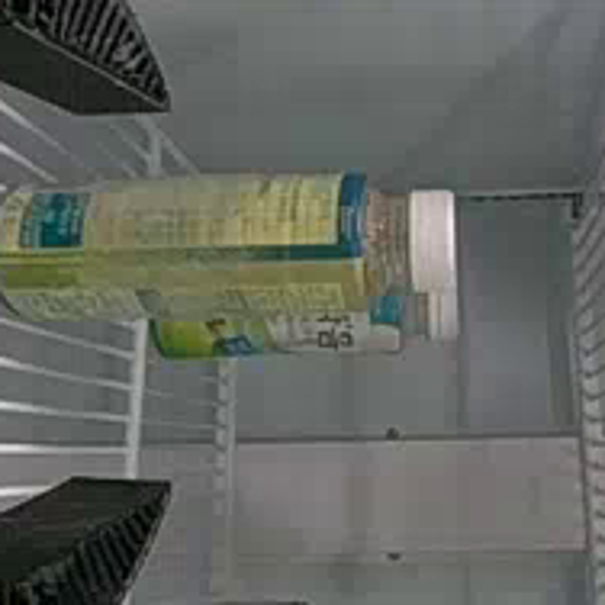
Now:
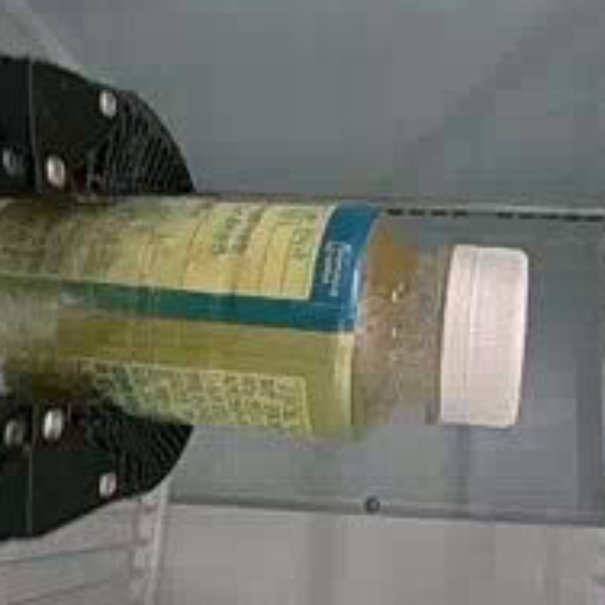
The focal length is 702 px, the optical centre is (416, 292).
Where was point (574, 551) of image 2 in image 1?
[551, 456]
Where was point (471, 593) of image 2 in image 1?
[474, 493]
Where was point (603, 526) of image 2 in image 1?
[572, 436]
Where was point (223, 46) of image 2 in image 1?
[260, 101]
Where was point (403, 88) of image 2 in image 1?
[392, 118]
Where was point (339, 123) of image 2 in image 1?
[346, 144]
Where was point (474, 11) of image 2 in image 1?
[437, 68]
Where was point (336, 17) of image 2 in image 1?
[341, 79]
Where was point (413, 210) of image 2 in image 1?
hidden
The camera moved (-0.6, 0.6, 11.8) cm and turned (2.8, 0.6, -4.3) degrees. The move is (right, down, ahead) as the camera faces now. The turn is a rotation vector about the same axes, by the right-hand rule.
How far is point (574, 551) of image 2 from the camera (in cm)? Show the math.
Same point in image 1: (551, 456)
Lens distortion: small
With the camera's turn undone = (551, 456) rotated by (-2.8, -0.6, 4.3) degrees = (531, 502)
Disparity in y = 502 − 551 = -49 px
Pixels from centre = 502 − 292 = 210 px
Depth = (focal length × move down − pixels from centre × move ahead) ÷ disparity = (702 × 0.6 − 210 × 11.8) ÷ (-49) = (421.2 − 2478) ÷ (-49) = -2056.8 ÷ (-49) = 42.0 cm
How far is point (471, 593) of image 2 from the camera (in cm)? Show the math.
Same point in image 1: (474, 493)
Lens distortion: small
With the camera's turn undone = (474, 493) rotated by (-2.8, -0.6, 4.3) degrees = (451, 534)
Disparity in y = 534 − 593 = -59 px
Pixels from centre = 534 − 292 = 242 px
Depth = (focal length × move down − pixels from centre × move ahead) ÷ disparity = (702 × 0.6 − 242 × 11.8) ÷ (-59) = (421.2 − 2855.6) ÷ (-59) = -2434.4 ÷ (-59) = 41.3 cm
